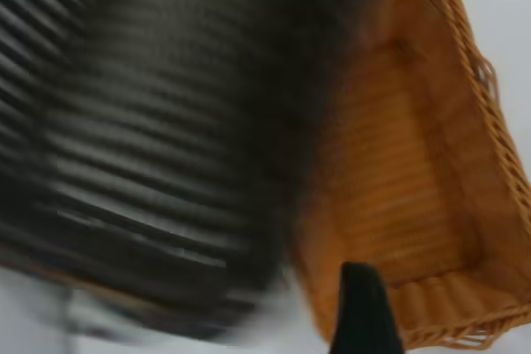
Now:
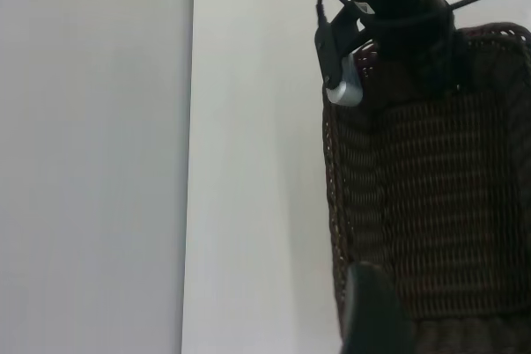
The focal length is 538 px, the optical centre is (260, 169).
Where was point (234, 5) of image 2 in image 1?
out of view
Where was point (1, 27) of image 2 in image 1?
out of view
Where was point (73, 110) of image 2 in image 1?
out of view
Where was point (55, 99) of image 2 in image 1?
out of view
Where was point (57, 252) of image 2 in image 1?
out of view
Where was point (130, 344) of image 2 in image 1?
out of view
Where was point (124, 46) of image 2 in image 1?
out of view
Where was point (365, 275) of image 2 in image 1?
on the gripper
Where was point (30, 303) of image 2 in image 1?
out of view
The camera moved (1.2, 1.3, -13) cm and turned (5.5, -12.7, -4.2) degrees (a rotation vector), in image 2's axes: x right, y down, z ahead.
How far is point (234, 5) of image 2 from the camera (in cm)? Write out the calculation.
Match in image 1: out of view, so can't triangulate
Depth by eye: about 72.5 cm
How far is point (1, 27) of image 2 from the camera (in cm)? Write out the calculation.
Match in image 1: out of view, so can't triangulate
Depth by eye: about 48.8 cm
